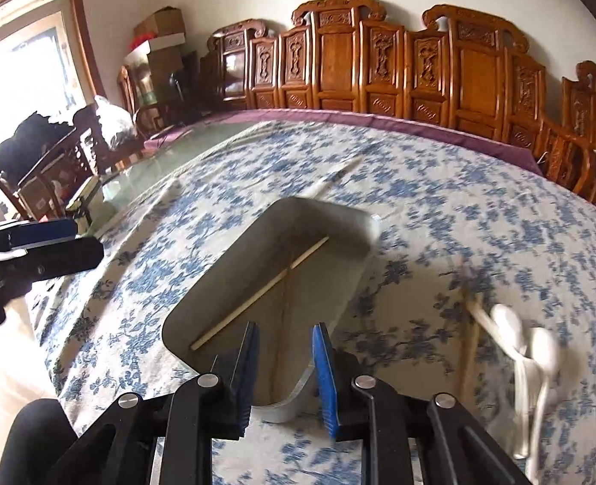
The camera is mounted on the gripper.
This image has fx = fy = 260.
Query: Give the depth of the spot at (210,101) relative to the camera.
Result: Roughly 164.9 cm.
Query: Give the depth of the spot at (439,86) relative to the camera.
Result: Roughly 92.9 cm.
Query: Give the depth of the spot at (152,57) relative to the camera.
Result: Roughly 129.8 cm.
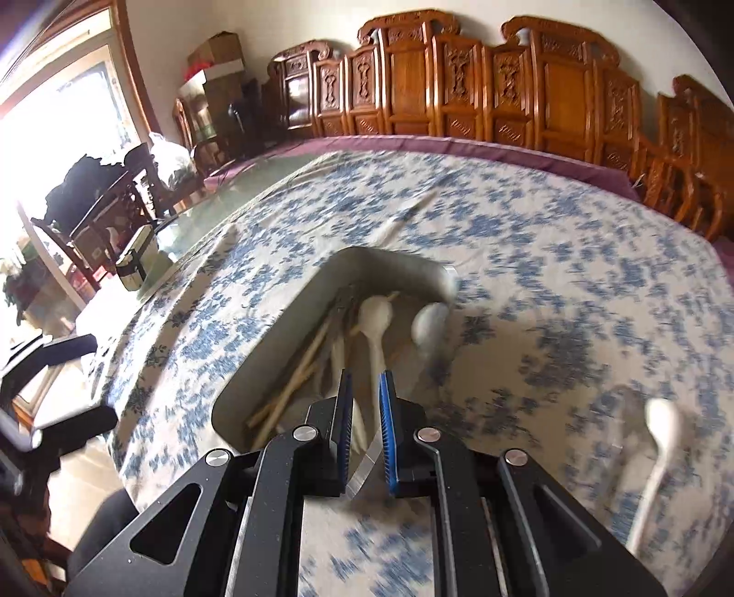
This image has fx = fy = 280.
Query: Give the depth of the spot at (408,532) relative to the camera.
Result: Roughly 14.7 cm.
Query: Give the depth of the spot at (380,328) relative to the camera.
Result: Roughly 24.7 cm.
Query: Give the depth of the spot at (566,170) relative to the camera.
Result: Roughly 71.5 cm.
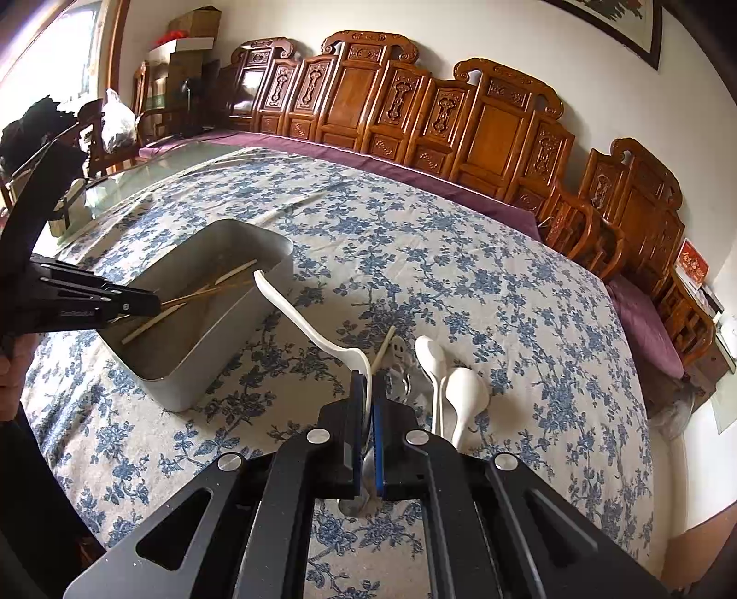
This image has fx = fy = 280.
Query: Give the depth of the spot at (418,113) relative to the camera.
Result: Roughly 104.8 cm.
Query: Give the depth of the spot at (322,240) relative to the camera.
Result: Roughly 40.1 cm.
Query: Give the depth of the spot at (544,117) relative to the camera.
Result: Roughly 84.1 cm.
